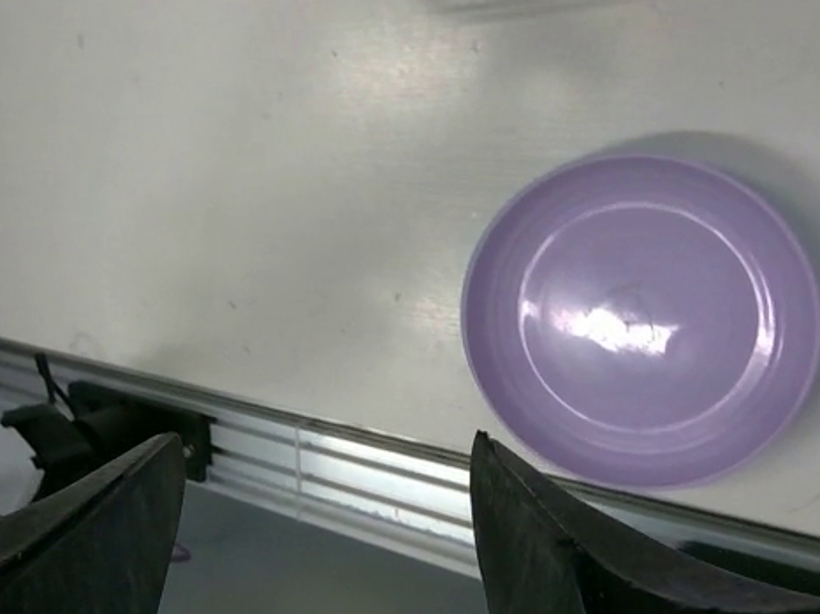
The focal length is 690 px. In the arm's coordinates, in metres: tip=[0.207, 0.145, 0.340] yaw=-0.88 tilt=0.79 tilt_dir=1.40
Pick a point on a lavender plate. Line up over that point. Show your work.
Lavender plate: at (644, 315)
Going straight down, the gripper lands at: (646, 255)
Gap right in the image ≈ 0.004 m
Gap up in the image ≈ -0.037 m
Image right, in the arm's axes = (cos(yaw), sin(yaw)) = (cos(-0.88), sin(-0.88)) = (0.637, -0.771)
Image up, in the arm's axes = (-sin(yaw), cos(yaw)) = (0.771, 0.637)
Move = gap right × image right + gap up × image up = 0.004 × (0.637, -0.771) + (-0.037) × (0.771, 0.637) = (-0.026, -0.027) m
Target = tip + move = (0.207, 0.145) + (-0.026, -0.027) = (0.181, 0.118) m
Distance to move = √((-0.026)² + (-0.027)²) = 0.037 m
Lined up before moving (within 0.02 m)? 0.037 ≥ 0.02, so no
